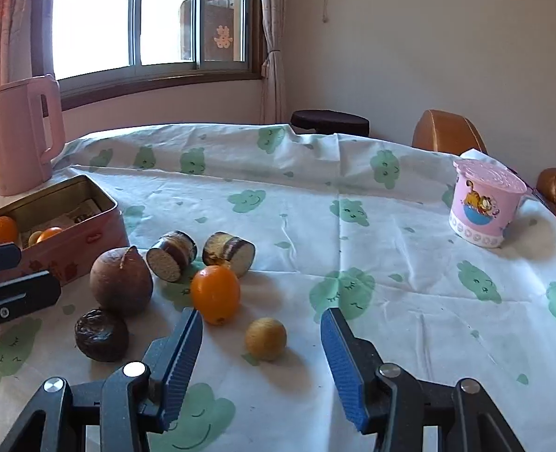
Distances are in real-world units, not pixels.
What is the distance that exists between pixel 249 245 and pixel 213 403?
122mm

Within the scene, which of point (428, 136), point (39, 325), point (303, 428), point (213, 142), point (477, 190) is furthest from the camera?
point (428, 136)

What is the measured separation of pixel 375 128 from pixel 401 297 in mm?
2372

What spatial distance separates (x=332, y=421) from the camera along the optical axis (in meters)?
0.12

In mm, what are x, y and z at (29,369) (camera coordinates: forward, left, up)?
(121, 169, -97)

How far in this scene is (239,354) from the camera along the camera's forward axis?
0.540 ft

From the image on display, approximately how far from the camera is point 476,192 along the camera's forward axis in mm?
270

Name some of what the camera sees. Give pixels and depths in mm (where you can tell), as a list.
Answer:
- loose orange fruit [215, 294]: 176 mm
- large brown round fruit [120, 281]: 162 mm
- pink kettle [20, 133]
- small tan fruit [265, 337]: 157 mm
- pink lidded cup [484, 208]: 267 mm

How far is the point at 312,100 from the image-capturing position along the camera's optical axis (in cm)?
240.5

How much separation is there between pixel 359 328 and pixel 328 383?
50mm

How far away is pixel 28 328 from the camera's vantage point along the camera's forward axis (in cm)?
14.9

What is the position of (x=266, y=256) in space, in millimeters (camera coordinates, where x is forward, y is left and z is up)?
(248, 10, -27)

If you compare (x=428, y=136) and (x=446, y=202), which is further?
(x=428, y=136)

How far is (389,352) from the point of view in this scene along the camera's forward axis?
167 mm

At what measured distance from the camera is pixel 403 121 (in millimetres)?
2134

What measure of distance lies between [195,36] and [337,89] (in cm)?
127.2

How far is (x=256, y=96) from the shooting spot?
7.277 ft

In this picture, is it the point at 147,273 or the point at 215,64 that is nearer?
the point at 147,273
